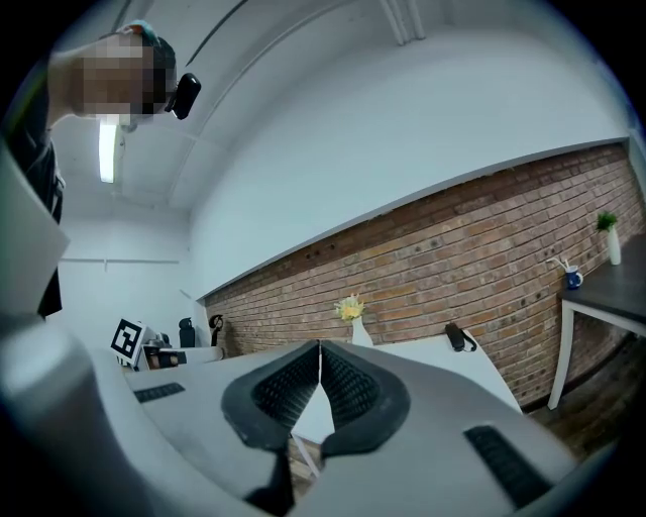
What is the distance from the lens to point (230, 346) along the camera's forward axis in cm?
160.7

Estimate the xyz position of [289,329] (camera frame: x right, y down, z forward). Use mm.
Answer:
(-269, 512, 1088)

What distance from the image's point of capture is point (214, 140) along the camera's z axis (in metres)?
1.27

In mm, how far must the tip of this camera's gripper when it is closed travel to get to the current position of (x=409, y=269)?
731

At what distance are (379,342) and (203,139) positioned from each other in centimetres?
255.1

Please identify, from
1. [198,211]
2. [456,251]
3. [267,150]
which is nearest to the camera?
[456,251]

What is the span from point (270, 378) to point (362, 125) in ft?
3.48

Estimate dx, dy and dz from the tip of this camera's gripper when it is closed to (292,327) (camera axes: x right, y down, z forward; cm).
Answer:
(-23.4, 43.3, 96.4)

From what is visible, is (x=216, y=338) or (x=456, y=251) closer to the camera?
(x=456, y=251)

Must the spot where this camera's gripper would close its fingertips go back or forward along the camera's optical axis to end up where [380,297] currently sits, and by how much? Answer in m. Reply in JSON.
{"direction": "forward", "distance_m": 0.662}

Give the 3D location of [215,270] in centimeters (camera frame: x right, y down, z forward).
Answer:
(-120.4, 8.6, 147.4)

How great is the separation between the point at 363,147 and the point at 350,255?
598mm

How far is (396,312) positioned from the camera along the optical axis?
721 mm

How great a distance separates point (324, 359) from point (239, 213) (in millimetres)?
1456

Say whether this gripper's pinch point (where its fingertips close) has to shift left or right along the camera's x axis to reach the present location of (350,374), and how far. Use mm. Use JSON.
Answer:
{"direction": "right", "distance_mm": 21}

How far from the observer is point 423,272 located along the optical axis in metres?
0.66

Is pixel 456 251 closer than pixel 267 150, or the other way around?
pixel 456 251

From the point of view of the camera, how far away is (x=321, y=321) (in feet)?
3.11

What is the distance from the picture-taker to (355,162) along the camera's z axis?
2.313 feet

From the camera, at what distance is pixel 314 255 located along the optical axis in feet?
3.23

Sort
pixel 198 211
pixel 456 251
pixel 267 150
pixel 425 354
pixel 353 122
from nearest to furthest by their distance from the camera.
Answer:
pixel 425 354, pixel 456 251, pixel 353 122, pixel 267 150, pixel 198 211

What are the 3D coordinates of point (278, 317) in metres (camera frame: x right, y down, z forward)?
(-0.371, 0.440, 1.147)

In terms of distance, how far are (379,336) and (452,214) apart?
2.401ft

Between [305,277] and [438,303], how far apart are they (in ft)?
2.60

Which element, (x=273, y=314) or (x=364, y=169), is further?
(x=273, y=314)

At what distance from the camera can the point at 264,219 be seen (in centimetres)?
104.3

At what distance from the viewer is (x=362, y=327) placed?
718 millimetres
